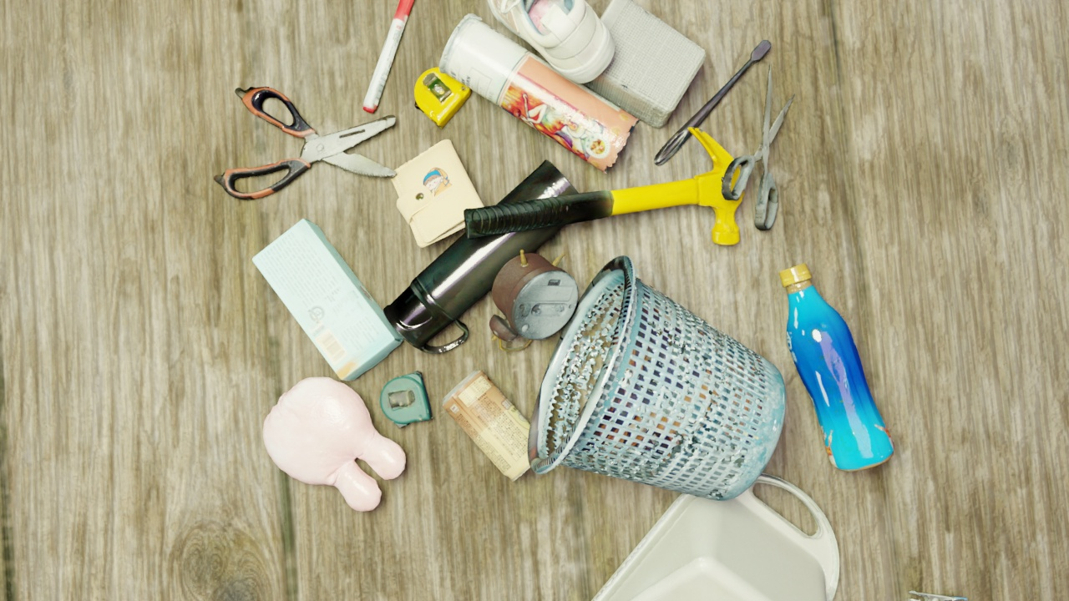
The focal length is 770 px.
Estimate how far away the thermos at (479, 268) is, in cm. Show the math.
Edge pixels: (405, 340), (570, 182)
Actual span across the view ≈ 25.1 cm
Span in pixels = sqrt((570 - 405)^2 + (340 - 182)^2) = 228 px
Distance = focal length * actual span / span in pixels = 770 * 25.1 / 228 = 84.8 cm
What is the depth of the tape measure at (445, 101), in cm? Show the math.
Edge pixels: (418, 76), (457, 111)
Actual span across the view ≈ 5.9 cm
Span in pixels = sqrt((457 - 418)^2 + (111 - 76)^2) = 52 px
Distance = focal length * actual span / span in pixels = 770 * 5.9 / 52 = 87.4 cm
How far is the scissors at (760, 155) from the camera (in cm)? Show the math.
Edge pixels: (772, 79), (754, 221)
Actual span across the view ≈ 15.3 cm
Span in pixels = sqrt((772 - 754)^2 + (221 - 79)^2) = 143 px
Distance = focal length * actual span / span in pixels = 770 * 15.3 / 143 = 82.4 cm
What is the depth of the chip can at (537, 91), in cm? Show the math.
Edge pixels: (449, 36), (624, 146)
Actual span across the view ≈ 22.4 cm
Span in pixels = sqrt((624 - 449)^2 + (146 - 36)^2) = 207 px
Distance = focal length * actual span / span in pixels = 770 * 22.4 / 207 = 83.3 cm
